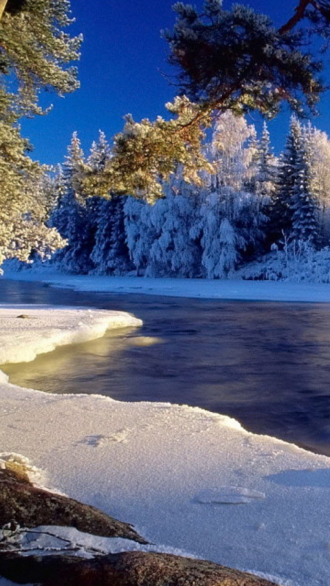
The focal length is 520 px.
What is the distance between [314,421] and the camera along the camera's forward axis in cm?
787

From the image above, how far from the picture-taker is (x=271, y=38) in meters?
4.47

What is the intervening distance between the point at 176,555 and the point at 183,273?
133 ft

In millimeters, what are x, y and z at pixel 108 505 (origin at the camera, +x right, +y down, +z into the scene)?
(-386, 1452, 3580)

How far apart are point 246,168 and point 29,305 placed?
19318 mm

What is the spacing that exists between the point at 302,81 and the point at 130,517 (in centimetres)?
401

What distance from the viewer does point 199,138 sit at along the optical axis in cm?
602

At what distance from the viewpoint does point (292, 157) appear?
136 feet

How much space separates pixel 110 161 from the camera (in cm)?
576

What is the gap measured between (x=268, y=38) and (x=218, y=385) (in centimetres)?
711

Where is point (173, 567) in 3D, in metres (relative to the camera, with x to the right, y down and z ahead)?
(0.03, 1.09, 2.07)

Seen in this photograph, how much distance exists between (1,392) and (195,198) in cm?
3367

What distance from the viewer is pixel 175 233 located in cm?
4050

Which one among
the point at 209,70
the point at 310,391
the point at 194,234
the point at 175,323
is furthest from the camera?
the point at 194,234

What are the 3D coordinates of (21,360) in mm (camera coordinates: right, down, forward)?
(-3299, 1551, 12047)

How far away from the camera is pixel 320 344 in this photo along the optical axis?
50.4 ft

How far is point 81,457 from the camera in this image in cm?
460

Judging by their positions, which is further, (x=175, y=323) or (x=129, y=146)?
(x=175, y=323)

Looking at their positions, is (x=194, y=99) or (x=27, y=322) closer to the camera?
(x=194, y=99)

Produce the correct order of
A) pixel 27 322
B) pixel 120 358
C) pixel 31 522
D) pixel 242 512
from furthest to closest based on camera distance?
1. pixel 27 322
2. pixel 120 358
3. pixel 242 512
4. pixel 31 522

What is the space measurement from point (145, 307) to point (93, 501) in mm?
23452

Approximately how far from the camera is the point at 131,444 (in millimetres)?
4973

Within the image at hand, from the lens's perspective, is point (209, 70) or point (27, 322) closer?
point (209, 70)
